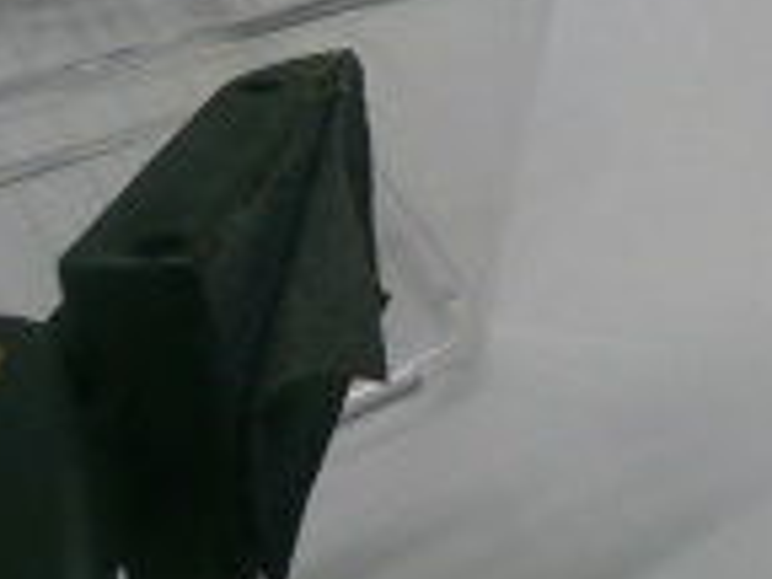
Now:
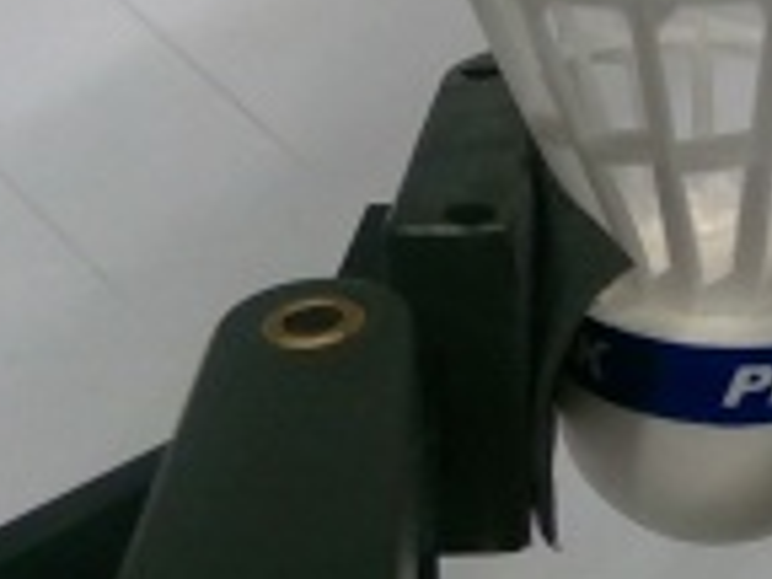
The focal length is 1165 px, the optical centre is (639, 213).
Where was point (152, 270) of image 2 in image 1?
out of view
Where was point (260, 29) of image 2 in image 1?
out of view
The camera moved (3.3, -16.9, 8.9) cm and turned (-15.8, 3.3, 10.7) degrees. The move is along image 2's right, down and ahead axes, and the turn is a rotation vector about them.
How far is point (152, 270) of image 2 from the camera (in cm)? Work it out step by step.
In image 1: out of view, so can't triangulate
Depth by eye ~ 16.0 cm
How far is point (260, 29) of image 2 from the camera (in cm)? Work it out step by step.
In image 1: out of view, so can't triangulate
Depth by eye ~ 18.2 cm
